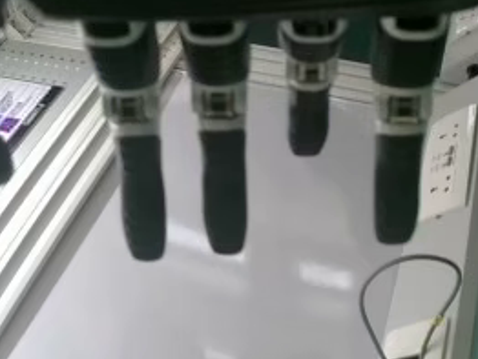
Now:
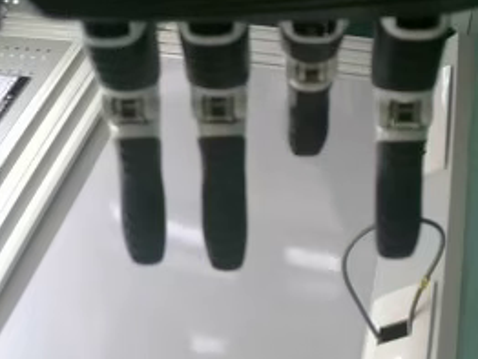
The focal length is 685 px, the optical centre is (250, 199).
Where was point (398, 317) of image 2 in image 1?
[410, 352]
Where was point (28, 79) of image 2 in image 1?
[61, 88]
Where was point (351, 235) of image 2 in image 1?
[369, 265]
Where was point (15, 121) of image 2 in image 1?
[47, 129]
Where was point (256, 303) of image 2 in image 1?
[272, 326]
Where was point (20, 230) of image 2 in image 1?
[46, 238]
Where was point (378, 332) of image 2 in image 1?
out of view
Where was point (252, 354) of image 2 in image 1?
out of view
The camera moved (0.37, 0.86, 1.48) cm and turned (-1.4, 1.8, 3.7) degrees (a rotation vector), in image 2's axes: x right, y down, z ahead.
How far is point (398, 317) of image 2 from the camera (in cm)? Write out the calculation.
Match in image 1: (410, 352)
Lens distortion: small
Without the rotation = (410, 352) rotated by (1.4, -1.8, -3.7) degrees = (396, 324)
Parallax in y = 324 - 317 = 7 px, too small to triangulate
Estimated depth ≈ 72.3 cm
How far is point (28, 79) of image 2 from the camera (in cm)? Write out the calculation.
Match in image 1: (61, 88)
Lens distortion: too large to triangulate
Estimated depth ≈ 110.7 cm
